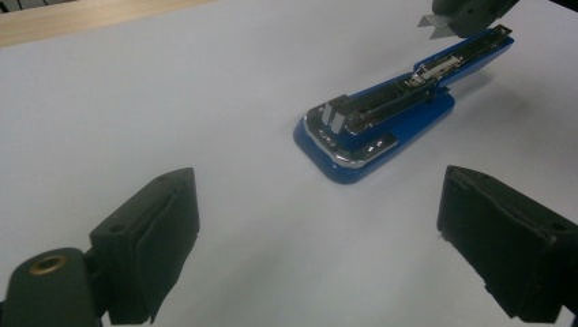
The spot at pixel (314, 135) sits 188mm from the camera.
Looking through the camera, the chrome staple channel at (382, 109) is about 191mm away.
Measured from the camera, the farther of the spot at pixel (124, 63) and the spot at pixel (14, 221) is the spot at pixel (124, 63).
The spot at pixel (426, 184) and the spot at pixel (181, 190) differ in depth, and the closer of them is the spot at pixel (181, 190).
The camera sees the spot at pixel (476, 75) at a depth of 280mm.
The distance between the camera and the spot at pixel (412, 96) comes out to 206mm.
